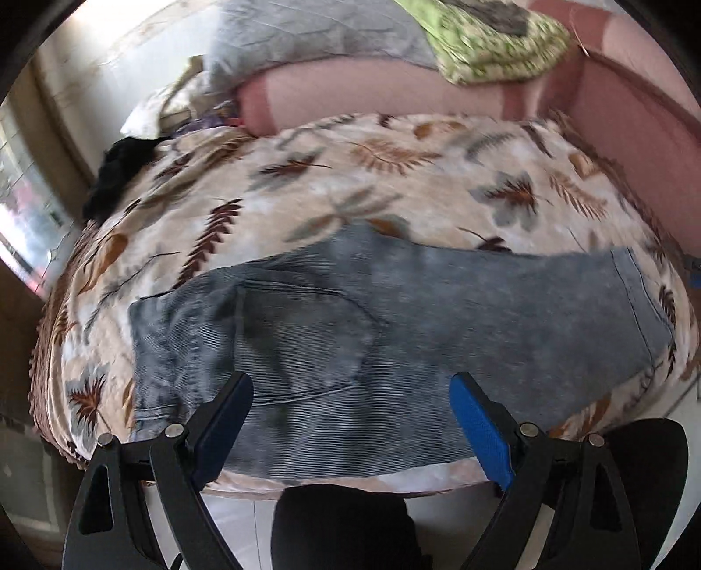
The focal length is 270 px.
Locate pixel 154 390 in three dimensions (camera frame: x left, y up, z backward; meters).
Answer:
(0.189, -0.086, -0.200)

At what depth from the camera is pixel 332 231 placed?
0.32 m

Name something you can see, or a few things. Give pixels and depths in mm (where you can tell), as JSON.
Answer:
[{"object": "green patterned cloth", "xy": [495, 39]}, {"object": "black garment", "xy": [118, 175]}, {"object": "leaf-patterned bed cover", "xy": [332, 184], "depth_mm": 378}, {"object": "grey pillow", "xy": [306, 39]}]

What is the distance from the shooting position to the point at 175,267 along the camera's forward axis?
320mm

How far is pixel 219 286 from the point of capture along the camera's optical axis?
0.23 meters

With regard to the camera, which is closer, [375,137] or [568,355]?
[568,355]

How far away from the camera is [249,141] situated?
0.55m

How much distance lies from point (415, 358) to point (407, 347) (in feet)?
0.04

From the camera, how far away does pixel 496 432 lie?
67mm

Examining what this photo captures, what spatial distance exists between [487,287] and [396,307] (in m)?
0.10

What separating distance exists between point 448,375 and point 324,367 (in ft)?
0.34

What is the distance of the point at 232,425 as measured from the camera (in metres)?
0.09

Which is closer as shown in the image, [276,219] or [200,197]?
[276,219]

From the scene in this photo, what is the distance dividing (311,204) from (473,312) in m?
0.26

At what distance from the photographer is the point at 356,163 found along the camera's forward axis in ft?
1.34

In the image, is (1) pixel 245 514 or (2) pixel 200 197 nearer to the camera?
(2) pixel 200 197

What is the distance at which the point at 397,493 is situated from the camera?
0.21 meters

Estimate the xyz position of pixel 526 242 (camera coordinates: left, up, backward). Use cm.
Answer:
(-22.7, 7.7, -28.6)
